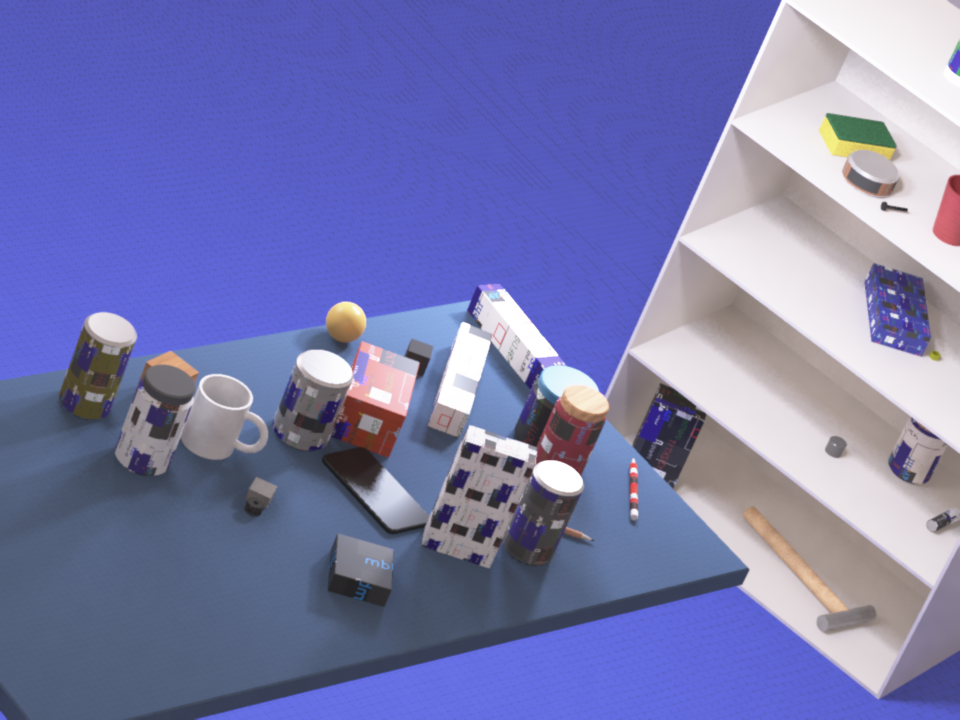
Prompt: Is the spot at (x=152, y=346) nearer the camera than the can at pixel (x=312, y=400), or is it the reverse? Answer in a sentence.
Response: In the depth comparison of the spot at (x=152, y=346) and the can at pixel (x=312, y=400), the closer one is the can at pixel (x=312, y=400).

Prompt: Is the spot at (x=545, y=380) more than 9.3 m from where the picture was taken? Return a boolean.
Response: false

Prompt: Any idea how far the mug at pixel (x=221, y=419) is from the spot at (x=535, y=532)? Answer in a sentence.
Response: The Euclidean distance from the mug at pixel (x=221, y=419) to the spot at (x=535, y=532) measures 0.4 m.

